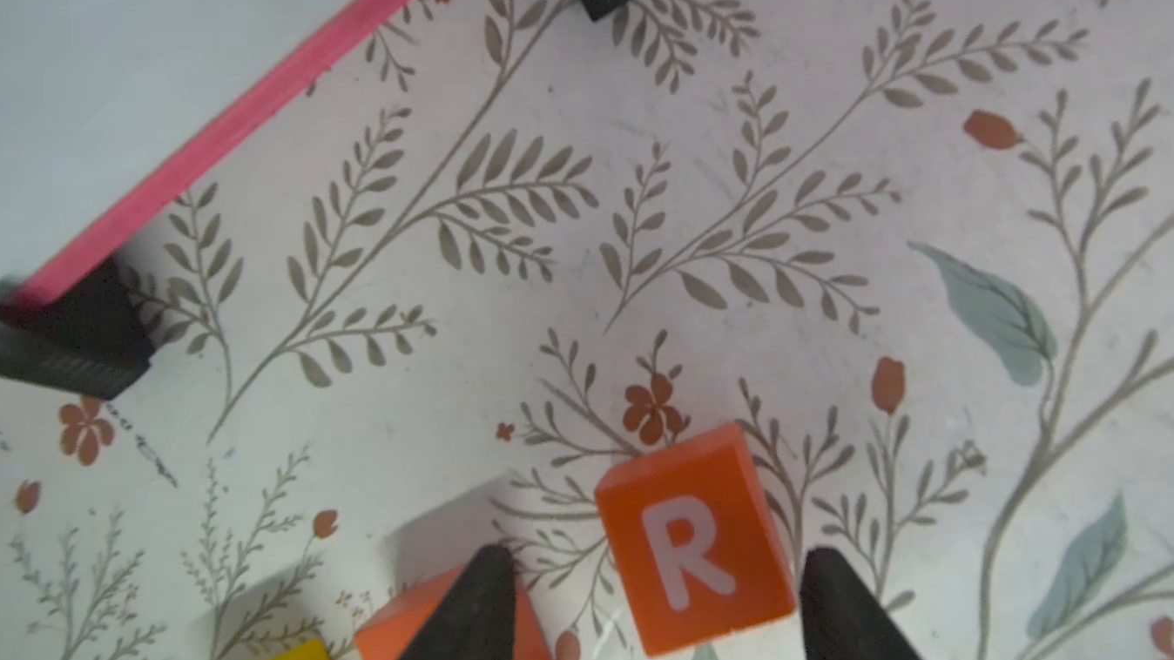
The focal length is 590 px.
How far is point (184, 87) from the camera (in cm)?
10.9
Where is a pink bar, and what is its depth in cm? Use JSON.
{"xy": [180, 169], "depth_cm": 11.7}
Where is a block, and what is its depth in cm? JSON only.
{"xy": [679, 503], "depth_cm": 10.7}
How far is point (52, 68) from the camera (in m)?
0.099
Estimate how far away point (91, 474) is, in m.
0.145
